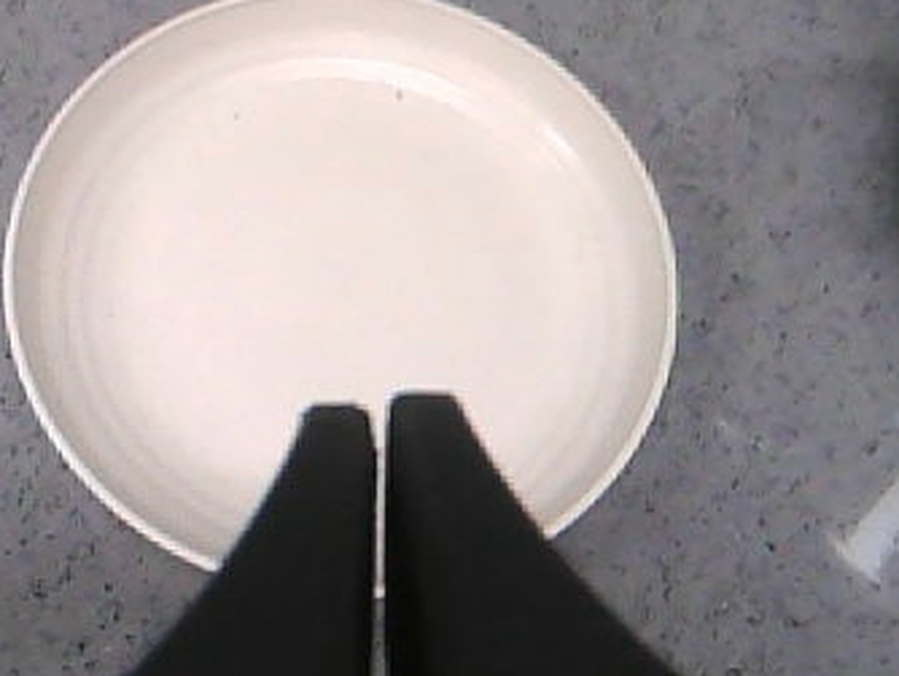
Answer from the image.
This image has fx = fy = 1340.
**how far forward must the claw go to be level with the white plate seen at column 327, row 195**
284 mm

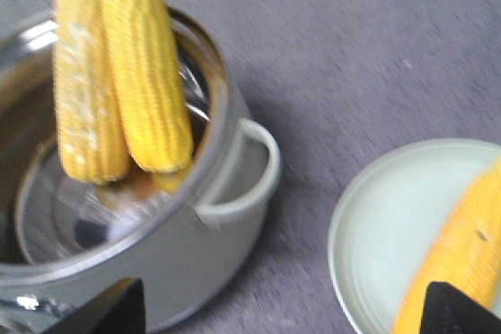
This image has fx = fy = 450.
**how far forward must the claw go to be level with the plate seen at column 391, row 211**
241 mm

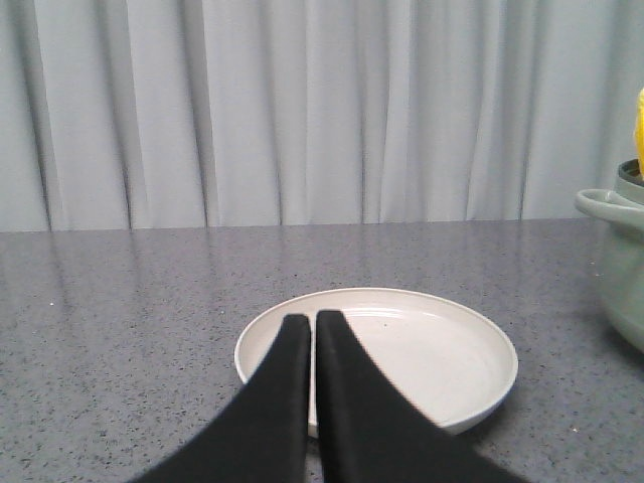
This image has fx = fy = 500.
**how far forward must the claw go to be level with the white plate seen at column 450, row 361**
201 mm

